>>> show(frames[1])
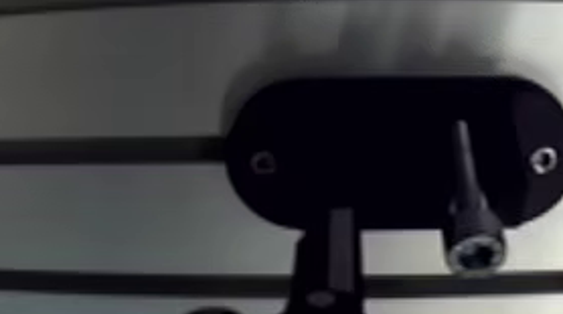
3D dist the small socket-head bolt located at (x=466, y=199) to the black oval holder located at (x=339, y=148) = 42 millimeters
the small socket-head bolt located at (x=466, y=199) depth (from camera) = 192 millimeters
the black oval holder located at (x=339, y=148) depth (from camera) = 218 millimeters
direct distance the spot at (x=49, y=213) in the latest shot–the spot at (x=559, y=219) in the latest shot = 168 millimeters
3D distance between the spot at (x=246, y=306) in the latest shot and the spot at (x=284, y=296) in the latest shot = 14 millimeters
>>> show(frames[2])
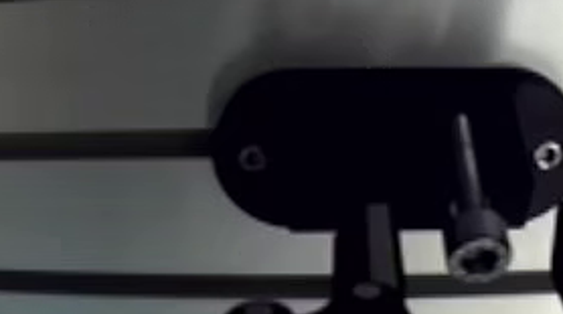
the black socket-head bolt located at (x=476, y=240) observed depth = 169 millimeters
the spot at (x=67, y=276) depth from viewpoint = 257 millimeters
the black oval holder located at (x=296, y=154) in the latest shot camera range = 211 millimeters
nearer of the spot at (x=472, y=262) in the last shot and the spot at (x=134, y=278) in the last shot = The spot at (x=472, y=262) in the last shot
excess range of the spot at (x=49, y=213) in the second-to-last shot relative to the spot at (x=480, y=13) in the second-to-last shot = 40 millimeters
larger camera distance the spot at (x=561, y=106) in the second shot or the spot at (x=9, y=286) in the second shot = The spot at (x=9, y=286) in the second shot
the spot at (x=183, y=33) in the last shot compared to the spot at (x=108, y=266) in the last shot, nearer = The spot at (x=183, y=33) in the last shot
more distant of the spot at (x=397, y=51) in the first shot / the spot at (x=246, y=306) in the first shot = The spot at (x=246, y=306) in the first shot
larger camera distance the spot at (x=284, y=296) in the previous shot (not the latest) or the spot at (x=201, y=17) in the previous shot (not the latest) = The spot at (x=284, y=296) in the previous shot (not the latest)
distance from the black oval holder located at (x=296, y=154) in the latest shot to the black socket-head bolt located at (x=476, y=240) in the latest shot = 61 millimeters
